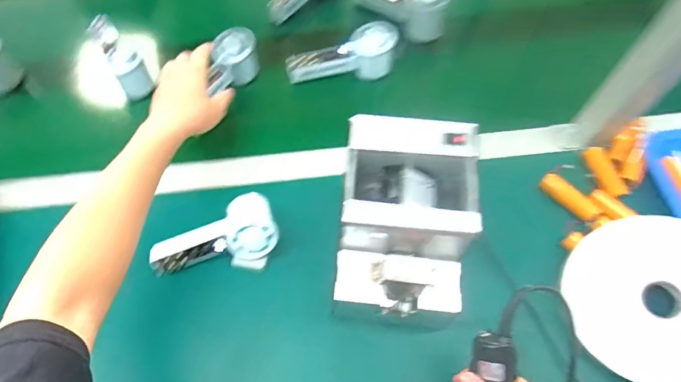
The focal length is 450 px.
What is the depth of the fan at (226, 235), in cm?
53.7
